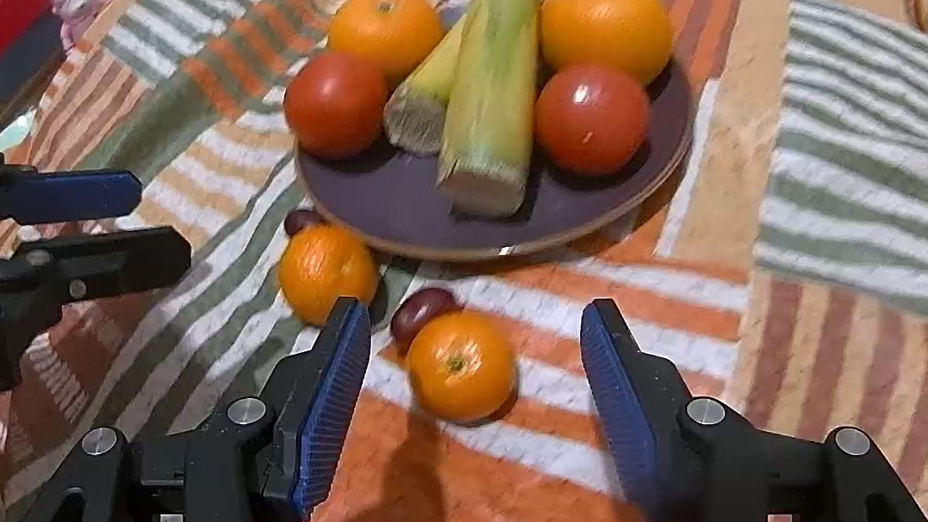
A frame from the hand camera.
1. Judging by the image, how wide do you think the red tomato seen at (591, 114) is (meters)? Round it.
about 0.04 meters
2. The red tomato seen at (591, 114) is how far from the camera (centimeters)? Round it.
about 19 centimeters
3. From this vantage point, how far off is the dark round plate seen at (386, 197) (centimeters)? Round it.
about 22 centimeters
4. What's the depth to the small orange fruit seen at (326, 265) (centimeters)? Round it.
about 17 centimeters
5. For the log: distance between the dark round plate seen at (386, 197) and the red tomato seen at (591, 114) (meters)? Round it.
about 0.09 meters
